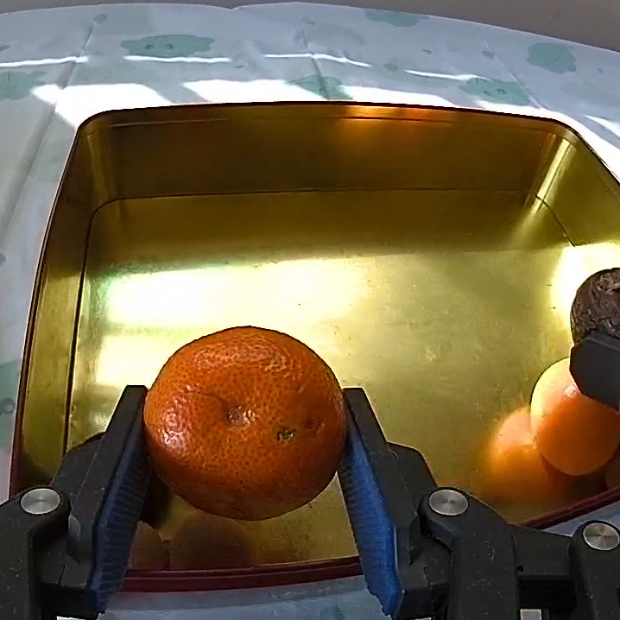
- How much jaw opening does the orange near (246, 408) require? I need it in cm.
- 3.9 cm.
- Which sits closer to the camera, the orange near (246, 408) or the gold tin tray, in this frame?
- The orange.
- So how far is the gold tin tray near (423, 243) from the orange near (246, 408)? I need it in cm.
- 16.3 cm.
